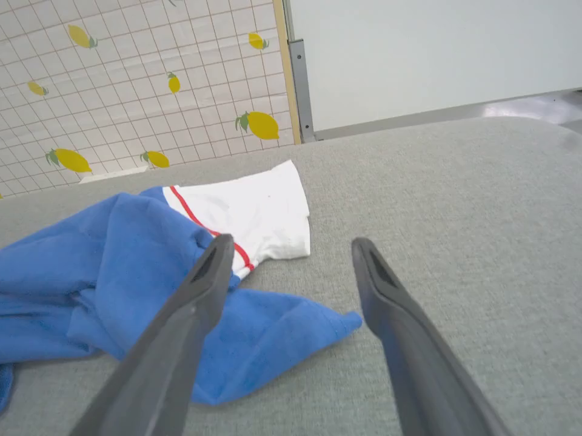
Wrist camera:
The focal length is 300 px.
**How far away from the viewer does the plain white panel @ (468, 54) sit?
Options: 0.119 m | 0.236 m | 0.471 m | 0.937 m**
0.937 m

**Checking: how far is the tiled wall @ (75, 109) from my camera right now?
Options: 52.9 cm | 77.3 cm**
77.3 cm

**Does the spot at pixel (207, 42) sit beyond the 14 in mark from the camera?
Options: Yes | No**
Yes

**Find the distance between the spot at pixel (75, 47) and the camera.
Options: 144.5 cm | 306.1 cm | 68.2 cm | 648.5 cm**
68.2 cm

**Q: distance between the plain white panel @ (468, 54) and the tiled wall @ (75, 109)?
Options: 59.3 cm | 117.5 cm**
117.5 cm

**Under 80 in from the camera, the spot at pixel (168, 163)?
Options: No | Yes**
Yes

